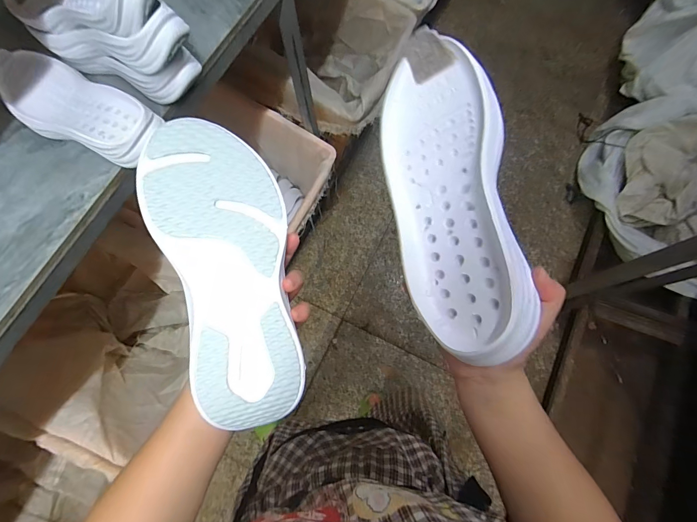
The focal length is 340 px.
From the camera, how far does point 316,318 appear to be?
4.393 feet

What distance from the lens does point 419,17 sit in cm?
118.6

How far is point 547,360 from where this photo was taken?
1292 mm

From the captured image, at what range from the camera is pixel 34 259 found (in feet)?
1.44

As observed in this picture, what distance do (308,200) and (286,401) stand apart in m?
0.73

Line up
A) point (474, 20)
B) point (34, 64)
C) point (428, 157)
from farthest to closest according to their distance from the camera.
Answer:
point (474, 20)
point (34, 64)
point (428, 157)

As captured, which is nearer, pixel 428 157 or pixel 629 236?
pixel 428 157

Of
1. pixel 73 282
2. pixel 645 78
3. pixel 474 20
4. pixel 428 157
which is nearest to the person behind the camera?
pixel 428 157

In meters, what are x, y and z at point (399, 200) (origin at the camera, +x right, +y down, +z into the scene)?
(0.046, -0.054, 0.306)

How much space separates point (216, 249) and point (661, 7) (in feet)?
7.25

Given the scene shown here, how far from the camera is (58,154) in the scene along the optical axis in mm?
488

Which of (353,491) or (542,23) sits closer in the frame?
(353,491)

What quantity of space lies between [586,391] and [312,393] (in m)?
1.04

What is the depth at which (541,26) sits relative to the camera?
1.81 m

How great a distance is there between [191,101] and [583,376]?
5.108ft

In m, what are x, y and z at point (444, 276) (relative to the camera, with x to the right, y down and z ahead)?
(0.079, 0.013, 0.283)

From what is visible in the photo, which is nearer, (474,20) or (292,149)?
(292,149)

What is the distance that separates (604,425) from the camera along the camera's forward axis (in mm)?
1209

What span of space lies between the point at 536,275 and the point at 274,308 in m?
0.20

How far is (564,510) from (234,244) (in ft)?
1.12

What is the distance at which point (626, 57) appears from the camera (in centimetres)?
156.4

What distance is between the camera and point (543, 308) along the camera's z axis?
0.26 metres

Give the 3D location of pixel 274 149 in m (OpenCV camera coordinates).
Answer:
(-0.237, -0.360, 1.102)
